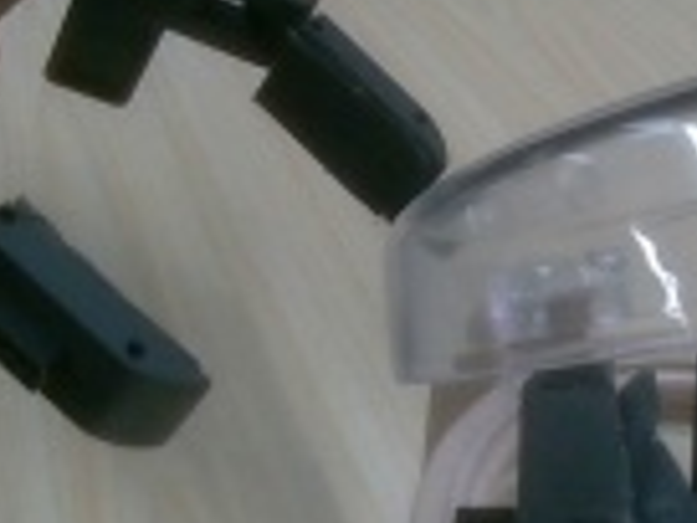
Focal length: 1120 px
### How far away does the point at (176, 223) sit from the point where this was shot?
34.4 centimetres

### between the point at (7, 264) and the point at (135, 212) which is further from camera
the point at (135, 212)

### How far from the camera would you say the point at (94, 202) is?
35.0 centimetres

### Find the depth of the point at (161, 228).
34.2 centimetres

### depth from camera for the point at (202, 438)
27.6 centimetres

